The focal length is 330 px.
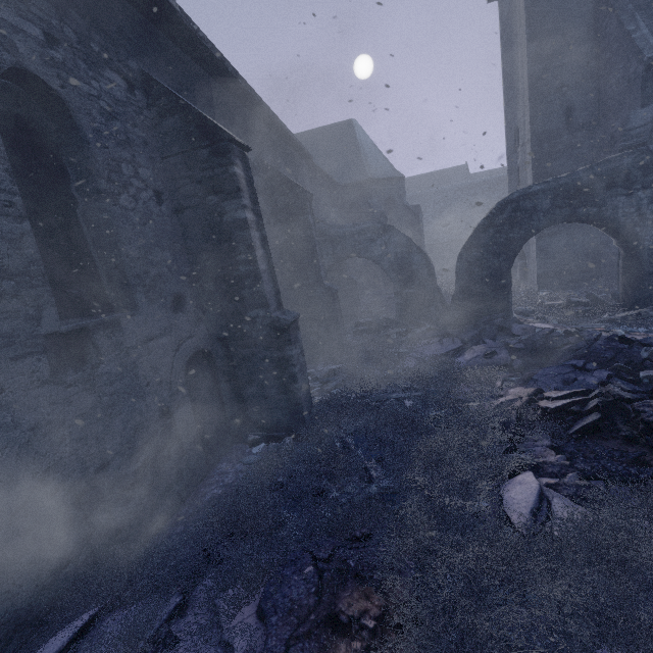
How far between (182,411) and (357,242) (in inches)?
339

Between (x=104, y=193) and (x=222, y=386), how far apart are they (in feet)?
11.2

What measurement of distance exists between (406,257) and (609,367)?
6.81 m

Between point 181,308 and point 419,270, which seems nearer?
point 181,308

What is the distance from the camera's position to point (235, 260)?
5.27 m

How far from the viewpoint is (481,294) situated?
9.78 metres

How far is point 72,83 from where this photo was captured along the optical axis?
380 centimetres

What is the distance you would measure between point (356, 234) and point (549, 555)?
10.3m

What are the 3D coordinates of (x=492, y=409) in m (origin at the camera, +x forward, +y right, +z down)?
(5.21, 2.64, 1.33)

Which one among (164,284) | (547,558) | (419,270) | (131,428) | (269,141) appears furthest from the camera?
(419,270)

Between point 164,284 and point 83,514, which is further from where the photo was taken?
point 164,284

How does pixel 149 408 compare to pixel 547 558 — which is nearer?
pixel 547 558

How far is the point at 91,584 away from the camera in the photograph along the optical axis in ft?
10.7

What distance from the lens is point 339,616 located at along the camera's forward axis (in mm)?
2422

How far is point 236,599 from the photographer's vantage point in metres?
2.74

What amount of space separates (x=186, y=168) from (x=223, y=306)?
2.20m

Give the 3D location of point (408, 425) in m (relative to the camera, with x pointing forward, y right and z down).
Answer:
(5.05, 1.27, 1.54)

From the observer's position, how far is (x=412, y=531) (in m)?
3.17

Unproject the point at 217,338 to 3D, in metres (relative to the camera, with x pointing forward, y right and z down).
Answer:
(5.69, -1.89, 0.20)

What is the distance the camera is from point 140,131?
4742mm

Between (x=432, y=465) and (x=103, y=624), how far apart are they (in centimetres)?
360

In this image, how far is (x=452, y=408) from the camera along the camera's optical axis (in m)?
5.35

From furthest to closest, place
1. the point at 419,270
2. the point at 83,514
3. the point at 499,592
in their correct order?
the point at 419,270
the point at 83,514
the point at 499,592
